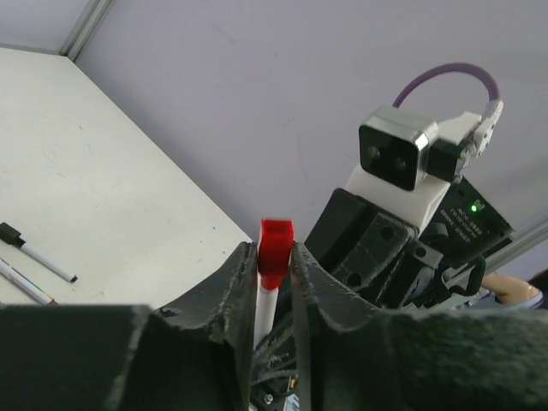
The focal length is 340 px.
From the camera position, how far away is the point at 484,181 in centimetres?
67.7

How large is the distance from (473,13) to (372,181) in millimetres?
591

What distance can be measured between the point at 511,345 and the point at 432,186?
19.2cm

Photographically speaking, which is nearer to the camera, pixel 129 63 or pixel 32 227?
pixel 32 227

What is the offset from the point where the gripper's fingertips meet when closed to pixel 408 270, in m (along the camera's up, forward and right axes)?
(-0.019, 0.054, 0.081)

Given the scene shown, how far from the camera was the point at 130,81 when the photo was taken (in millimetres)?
792

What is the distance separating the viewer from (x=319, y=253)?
20.0cm

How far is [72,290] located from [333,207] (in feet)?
1.160

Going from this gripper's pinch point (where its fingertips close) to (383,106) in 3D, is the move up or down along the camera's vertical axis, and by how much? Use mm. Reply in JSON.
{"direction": "up", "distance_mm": 81}

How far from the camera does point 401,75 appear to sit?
0.659 metres

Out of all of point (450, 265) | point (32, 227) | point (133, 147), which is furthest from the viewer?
point (133, 147)

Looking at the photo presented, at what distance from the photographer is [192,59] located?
74.5cm

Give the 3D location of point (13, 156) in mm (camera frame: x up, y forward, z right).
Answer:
(74, 469, -369)

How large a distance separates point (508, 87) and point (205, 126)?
2.042ft

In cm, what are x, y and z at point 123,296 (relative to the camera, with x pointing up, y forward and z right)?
(-11.8, 44.7, -20.2)

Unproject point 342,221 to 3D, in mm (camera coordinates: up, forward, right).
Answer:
(-8, 204, 41)

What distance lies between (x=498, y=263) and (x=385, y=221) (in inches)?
25.93

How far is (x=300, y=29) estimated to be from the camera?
0.677 metres

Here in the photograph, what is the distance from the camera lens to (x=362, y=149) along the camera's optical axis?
0.214 metres

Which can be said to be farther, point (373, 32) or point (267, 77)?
point (267, 77)

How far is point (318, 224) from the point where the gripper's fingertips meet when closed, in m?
0.067

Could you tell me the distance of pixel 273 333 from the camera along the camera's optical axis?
16.8 cm

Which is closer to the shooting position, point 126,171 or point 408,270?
point 408,270

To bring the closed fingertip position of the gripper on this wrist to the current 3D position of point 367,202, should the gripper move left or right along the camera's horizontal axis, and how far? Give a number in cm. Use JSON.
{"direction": "right", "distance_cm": 5.9}

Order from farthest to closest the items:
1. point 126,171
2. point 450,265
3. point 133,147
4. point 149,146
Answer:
point 149,146, point 133,147, point 126,171, point 450,265

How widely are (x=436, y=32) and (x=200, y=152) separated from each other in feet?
1.802

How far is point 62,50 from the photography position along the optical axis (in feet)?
2.534
